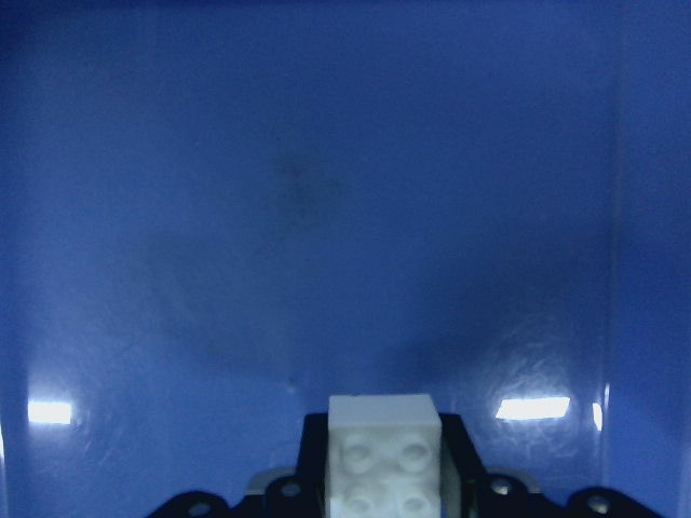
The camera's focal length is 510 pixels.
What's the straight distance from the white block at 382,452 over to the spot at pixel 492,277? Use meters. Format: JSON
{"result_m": 0.073}
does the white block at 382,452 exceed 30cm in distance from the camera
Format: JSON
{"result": false}
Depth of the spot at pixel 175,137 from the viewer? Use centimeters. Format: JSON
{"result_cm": 16.8}
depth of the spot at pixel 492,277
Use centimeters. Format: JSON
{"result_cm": 17.5}
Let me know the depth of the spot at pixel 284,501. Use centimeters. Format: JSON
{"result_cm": 10.6}
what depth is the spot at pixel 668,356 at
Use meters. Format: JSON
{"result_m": 0.159}
